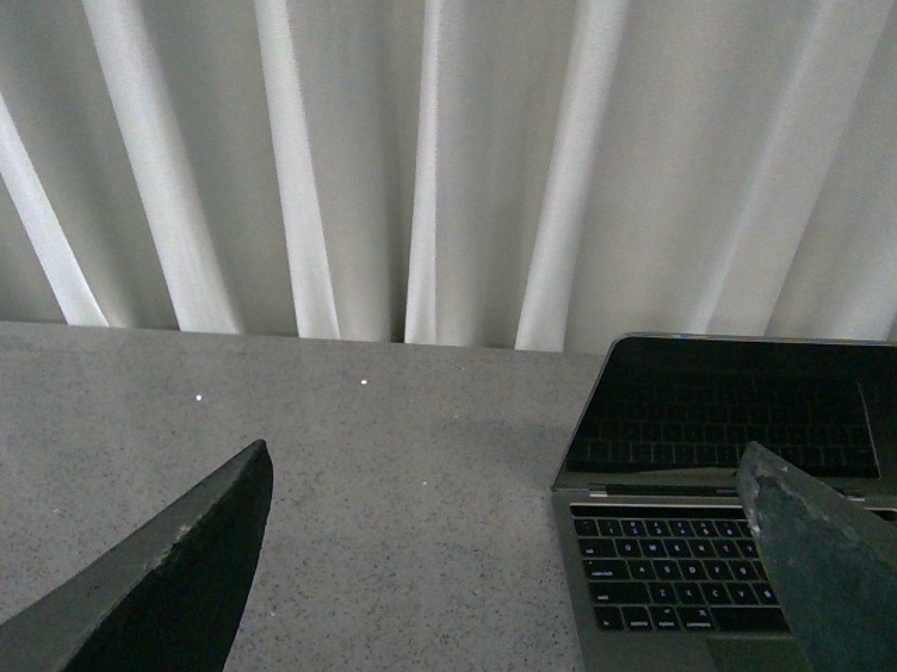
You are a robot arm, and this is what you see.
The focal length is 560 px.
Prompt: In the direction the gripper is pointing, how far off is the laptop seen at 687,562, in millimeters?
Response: 194

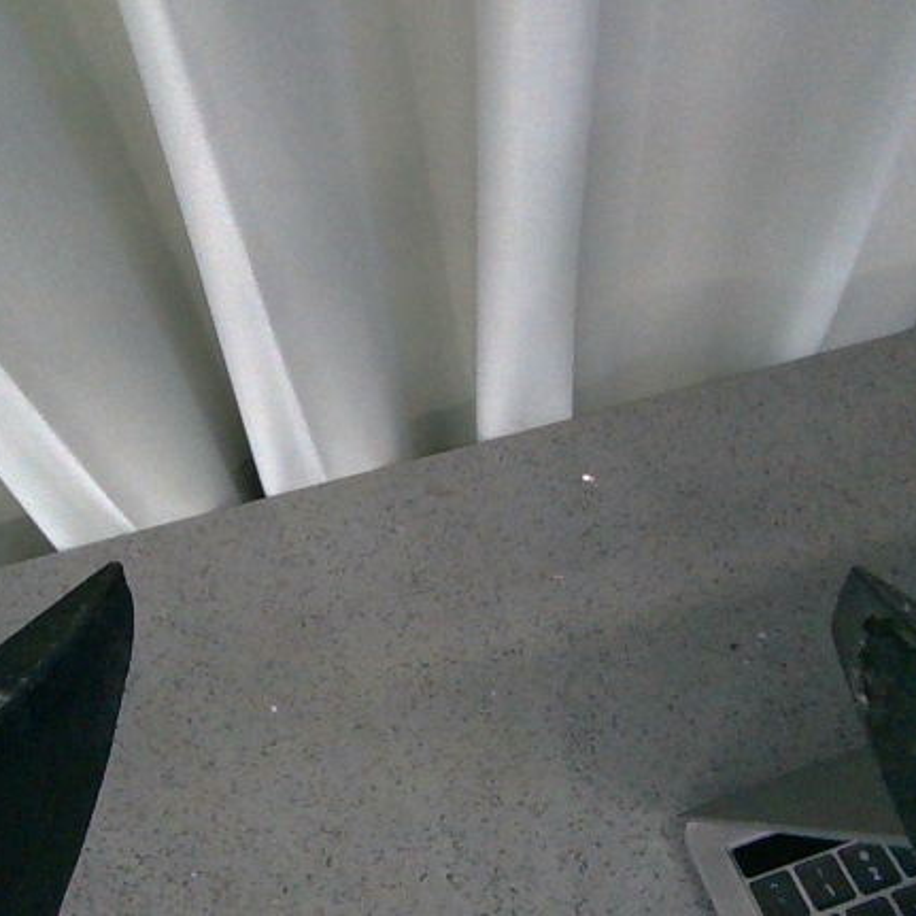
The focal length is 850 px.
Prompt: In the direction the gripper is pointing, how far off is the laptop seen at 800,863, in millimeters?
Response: 116

